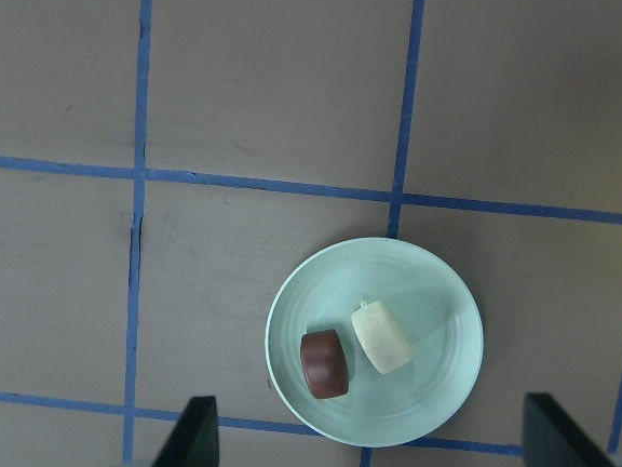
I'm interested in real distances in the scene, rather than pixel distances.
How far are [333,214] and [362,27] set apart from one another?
0.17 meters

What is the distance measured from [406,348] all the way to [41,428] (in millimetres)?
382

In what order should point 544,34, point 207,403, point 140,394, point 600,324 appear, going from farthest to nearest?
point 140,394 > point 600,324 > point 544,34 > point 207,403

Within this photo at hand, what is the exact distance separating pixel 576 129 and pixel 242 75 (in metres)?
0.31

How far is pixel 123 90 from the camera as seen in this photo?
46.7 cm

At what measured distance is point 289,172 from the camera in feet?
1.53

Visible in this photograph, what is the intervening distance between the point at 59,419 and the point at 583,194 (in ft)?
1.84

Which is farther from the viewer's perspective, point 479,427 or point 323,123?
point 479,427

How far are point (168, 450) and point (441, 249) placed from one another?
0.39 meters

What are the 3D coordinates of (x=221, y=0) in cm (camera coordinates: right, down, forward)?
(-8.0, -20.9, 44.9)

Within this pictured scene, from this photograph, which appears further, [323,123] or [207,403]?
[323,123]

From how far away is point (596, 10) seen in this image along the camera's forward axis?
428mm

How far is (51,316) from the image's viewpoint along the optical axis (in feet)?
1.66

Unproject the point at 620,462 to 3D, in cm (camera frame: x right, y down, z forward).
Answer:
(30.8, 22.8, 48.8)

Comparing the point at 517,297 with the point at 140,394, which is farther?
the point at 140,394

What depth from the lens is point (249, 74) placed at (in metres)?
0.46

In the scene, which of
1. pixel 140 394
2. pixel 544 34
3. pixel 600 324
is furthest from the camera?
pixel 140 394

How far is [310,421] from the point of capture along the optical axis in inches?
18.74

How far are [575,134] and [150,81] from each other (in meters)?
0.39

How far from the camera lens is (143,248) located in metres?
0.49

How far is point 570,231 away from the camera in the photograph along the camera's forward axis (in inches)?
18.04

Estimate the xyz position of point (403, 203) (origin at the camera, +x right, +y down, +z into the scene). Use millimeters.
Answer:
(87, -28, 465)

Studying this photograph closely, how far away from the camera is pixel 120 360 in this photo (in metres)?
0.51
